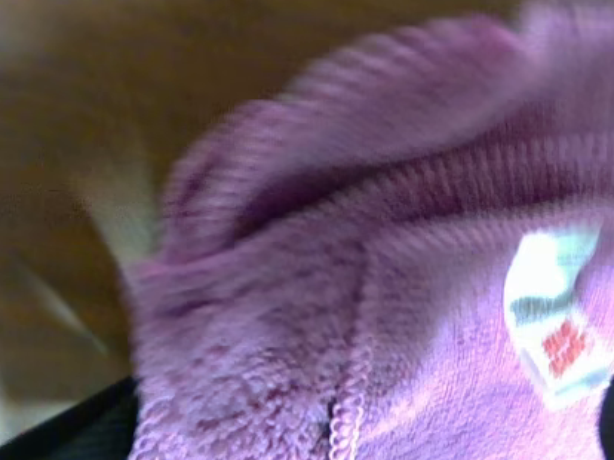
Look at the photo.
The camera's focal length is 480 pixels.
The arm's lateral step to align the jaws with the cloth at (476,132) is 0.021 m right.
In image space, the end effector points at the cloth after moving up.
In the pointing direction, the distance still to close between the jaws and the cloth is 0.030 m.
